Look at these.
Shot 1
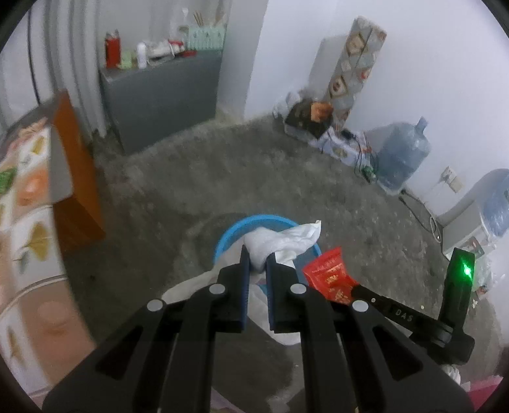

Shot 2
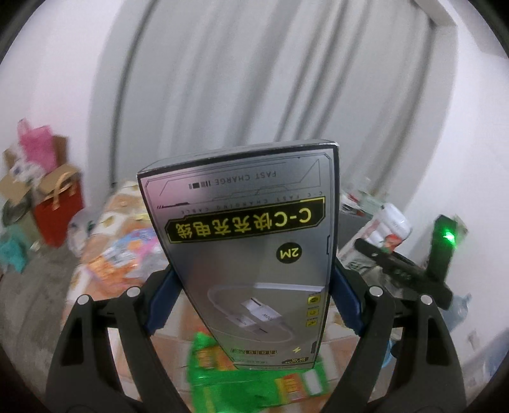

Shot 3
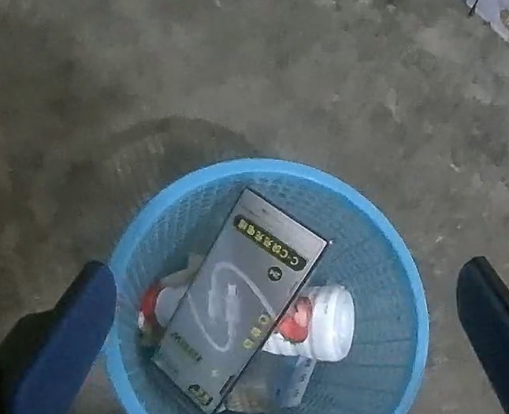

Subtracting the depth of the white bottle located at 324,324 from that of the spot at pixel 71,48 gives 22.4 cm.
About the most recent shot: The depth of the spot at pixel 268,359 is 45.3 cm.
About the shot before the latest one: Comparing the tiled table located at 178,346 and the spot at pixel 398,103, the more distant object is the spot at pixel 398,103.
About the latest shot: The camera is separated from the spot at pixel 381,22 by 79.5 cm.
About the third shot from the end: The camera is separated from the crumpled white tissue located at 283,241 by 12.2 cm.
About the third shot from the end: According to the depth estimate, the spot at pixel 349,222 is 82.5 cm from the camera.
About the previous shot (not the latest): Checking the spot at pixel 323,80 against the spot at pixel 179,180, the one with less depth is the spot at pixel 179,180.
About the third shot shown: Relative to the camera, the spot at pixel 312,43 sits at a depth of 73.1 cm.
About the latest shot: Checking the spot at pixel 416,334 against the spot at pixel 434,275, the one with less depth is the spot at pixel 416,334.
